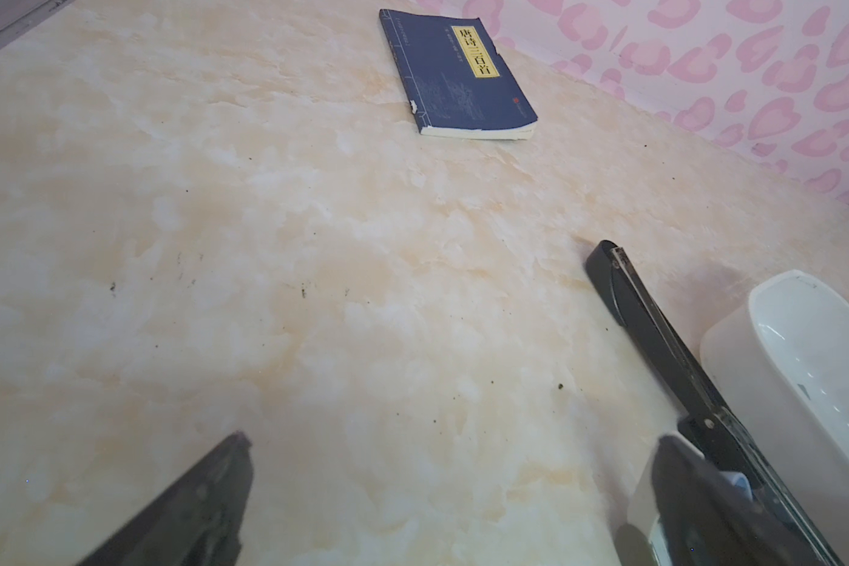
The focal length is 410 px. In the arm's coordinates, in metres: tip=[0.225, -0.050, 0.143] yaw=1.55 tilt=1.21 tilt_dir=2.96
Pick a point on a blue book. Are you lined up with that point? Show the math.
Blue book: at (465, 96)
Spot straight below the gripper: (330, 533)
Gap right in the image ≈ 0.074 m
Gap up in the image ≈ 0.352 m
Image right, in the arm's axes = (cos(yaw), sin(yaw)) = (cos(1.55), sin(1.55)) = (0.021, 1.000)
Image up, in the arm's axes = (-sin(yaw), cos(yaw)) = (-1.000, 0.021)
Move = gap right · image right + gap up · image up = 0.074 · (0.021, 1.000) + 0.352 · (-1.000, 0.021) = (-0.350, 0.081) m
New position = tip + move = (0.225, -0.050) + (-0.350, 0.081) = (-0.125, 0.031) m
Length of the move = √((-0.350)² + 0.081²) = 0.359 m
Lined up (within 0.02 m)? 0.359 ≥ 0.02, so no
